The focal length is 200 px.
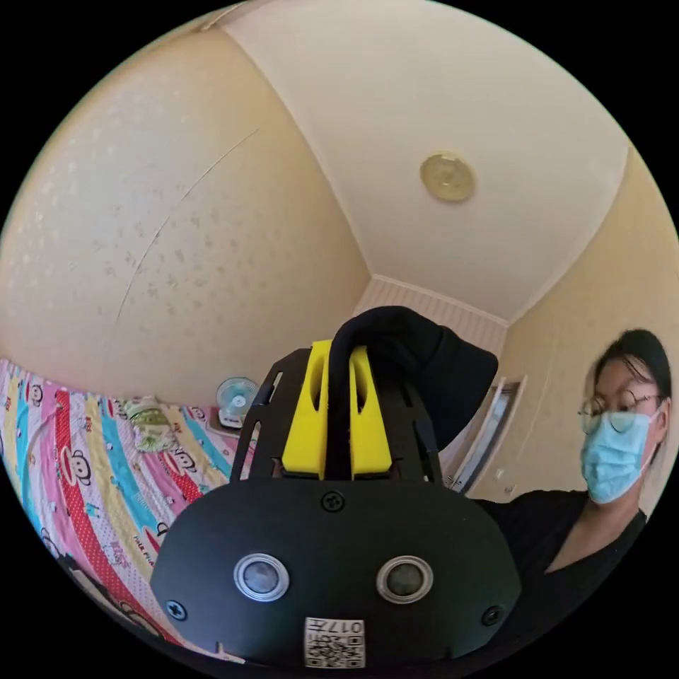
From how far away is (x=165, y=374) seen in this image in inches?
44.89

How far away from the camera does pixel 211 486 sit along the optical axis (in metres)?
0.875

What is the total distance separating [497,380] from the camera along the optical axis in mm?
2081

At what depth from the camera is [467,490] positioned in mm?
1535

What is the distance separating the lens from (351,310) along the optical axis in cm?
289.4
